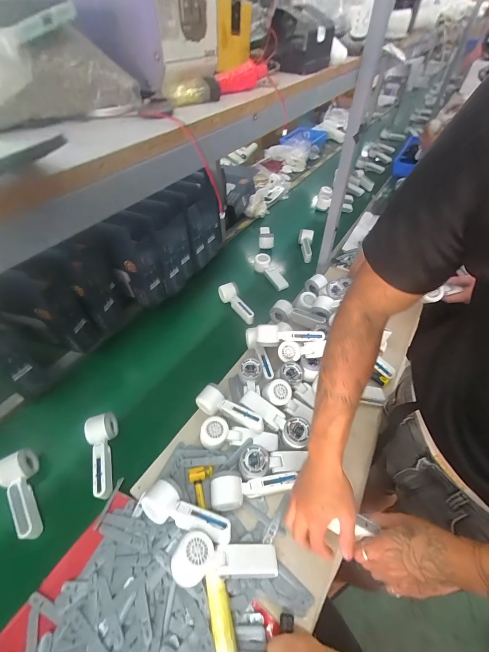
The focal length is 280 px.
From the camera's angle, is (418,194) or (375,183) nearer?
(418,194)

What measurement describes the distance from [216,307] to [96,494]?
1.810ft

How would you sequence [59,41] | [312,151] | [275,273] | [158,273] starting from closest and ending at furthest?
[59,41] < [158,273] < [275,273] < [312,151]

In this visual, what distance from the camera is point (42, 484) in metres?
0.585

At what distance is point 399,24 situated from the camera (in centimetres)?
84.3

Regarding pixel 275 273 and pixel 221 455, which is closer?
pixel 221 455

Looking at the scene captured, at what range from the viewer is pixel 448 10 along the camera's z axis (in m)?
1.399

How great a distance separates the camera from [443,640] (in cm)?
90.3

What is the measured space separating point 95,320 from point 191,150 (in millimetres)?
627

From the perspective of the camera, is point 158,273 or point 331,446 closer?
point 331,446

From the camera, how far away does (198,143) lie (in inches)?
12.13

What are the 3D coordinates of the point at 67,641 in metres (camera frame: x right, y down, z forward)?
(-0.264, 0.470, 0.414)

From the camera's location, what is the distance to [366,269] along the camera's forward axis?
0.360 meters

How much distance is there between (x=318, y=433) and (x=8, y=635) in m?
0.554

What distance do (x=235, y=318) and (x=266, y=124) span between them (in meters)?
0.540

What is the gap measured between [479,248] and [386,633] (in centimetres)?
128.3

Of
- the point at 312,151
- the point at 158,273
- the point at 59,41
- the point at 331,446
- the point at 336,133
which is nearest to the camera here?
the point at 59,41

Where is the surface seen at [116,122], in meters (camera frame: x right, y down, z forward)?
(-0.133, -0.212, 0.289)

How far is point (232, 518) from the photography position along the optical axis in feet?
1.690

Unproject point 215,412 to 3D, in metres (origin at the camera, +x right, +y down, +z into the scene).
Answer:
(-0.066, 0.197, 0.632)

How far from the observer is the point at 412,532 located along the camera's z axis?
0.389 m

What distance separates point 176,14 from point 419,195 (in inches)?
12.89

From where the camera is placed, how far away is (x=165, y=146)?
273 mm
